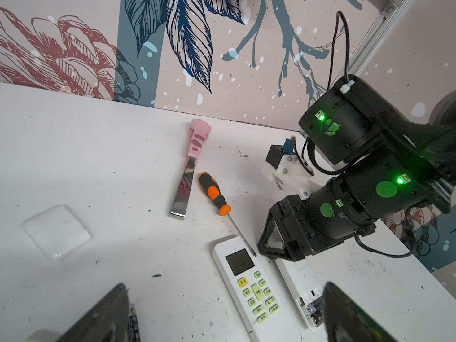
[request] Would a camera move just long enough to touch the orange-and-black screwdriver @ column 209, row 185 be too short to touch the white remote @ column 275, row 336?
[reply] No.
[request] If detections are sorted by top-left-origin y in descending order, which comes first, the white remote @ column 275, row 336 or the orange-and-black screwdriver @ column 209, row 185?
[reply] The white remote.
[request] If you swept your eyes down from the top edge of the picture, which of the white remote @ column 275, row 336 or the orange-and-black screwdriver @ column 209, row 185 would you come to first?
[reply] The orange-and-black screwdriver.
